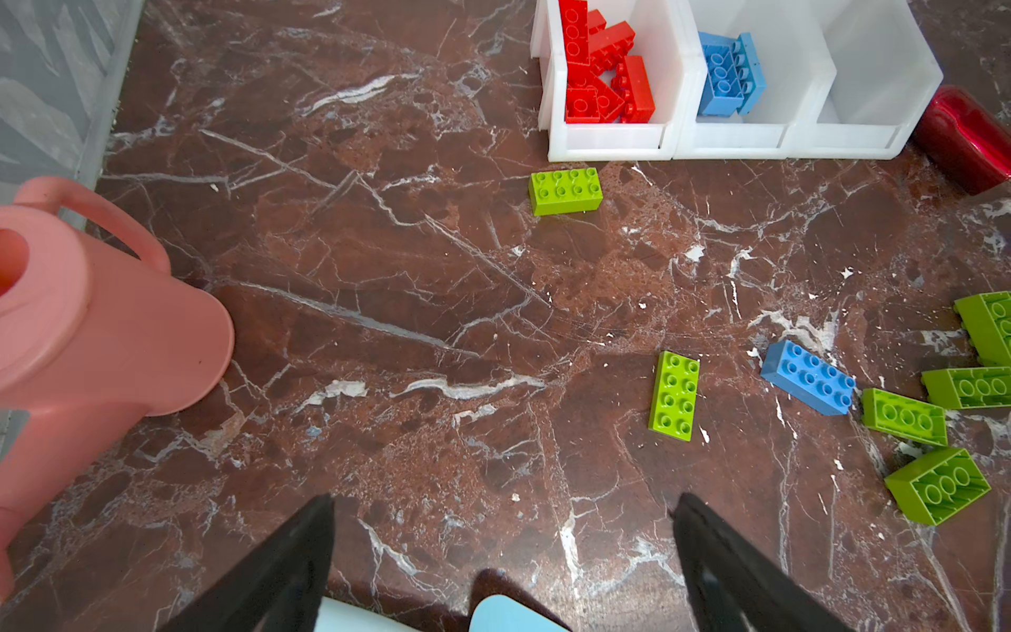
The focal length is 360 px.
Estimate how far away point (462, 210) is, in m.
0.336
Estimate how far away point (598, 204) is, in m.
0.337
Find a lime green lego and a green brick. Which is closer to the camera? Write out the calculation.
Lime green lego: at (563, 191), depth ~ 32.6 cm
Green brick: at (672, 413), depth ~ 29.0 cm
Comparison: 29.0 < 32.6
Answer: green brick
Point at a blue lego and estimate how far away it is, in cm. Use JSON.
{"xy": [795, 369], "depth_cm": 29.5}
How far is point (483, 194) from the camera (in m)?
0.342
